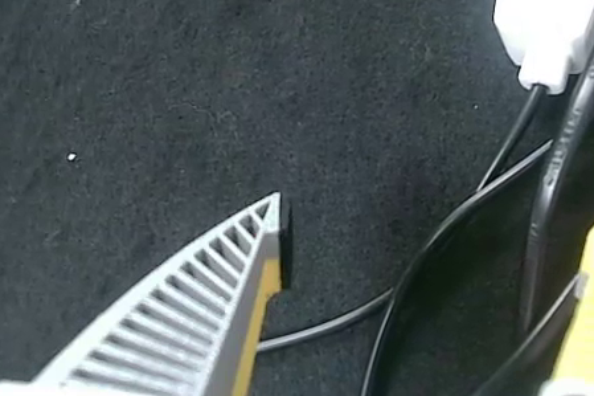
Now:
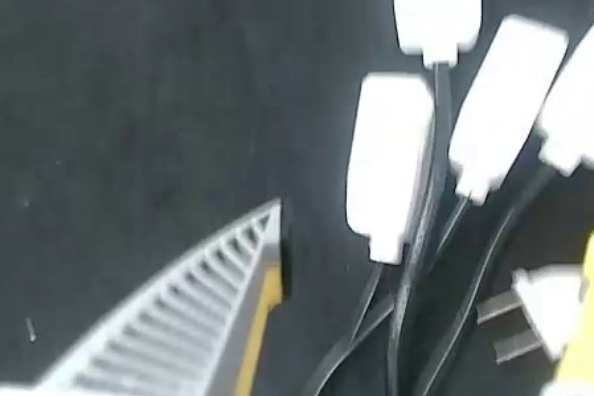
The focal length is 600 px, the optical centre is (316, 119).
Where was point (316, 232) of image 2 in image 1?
[439, 57]
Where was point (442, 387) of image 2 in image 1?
out of view
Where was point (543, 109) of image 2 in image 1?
out of view
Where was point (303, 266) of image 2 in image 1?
[417, 99]
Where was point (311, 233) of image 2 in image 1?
[432, 58]
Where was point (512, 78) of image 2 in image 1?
out of view
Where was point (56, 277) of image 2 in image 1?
[103, 90]
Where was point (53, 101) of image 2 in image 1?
out of view
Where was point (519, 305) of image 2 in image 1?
out of view
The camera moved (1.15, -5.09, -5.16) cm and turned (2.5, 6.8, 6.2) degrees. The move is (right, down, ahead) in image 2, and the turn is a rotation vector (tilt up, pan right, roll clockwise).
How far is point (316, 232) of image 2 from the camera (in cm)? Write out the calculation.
Same point in image 1: (439, 57)
Lens distortion: small
With the camera's turn undone = (439, 57) rotated by (-2.5, -6.8, -6.2) degrees = (360, 75)
Disparity in y = 75 - 232 = -157 px
Pixels from centre = 75 - 119 = -44 px
Depth = (focal length * move down - pixels from centre * move ahead) / disparity = (600 * (-5.09) - (-44) * (-5.16)) / (-157) = (-3054 - 227.04) / (-157) = -3281.04 / (-157) = 20.9 cm
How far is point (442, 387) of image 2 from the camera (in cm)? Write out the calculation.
Same point in image 1: out of view, so can't triangulate
Estimated depth ~ 19.3 cm
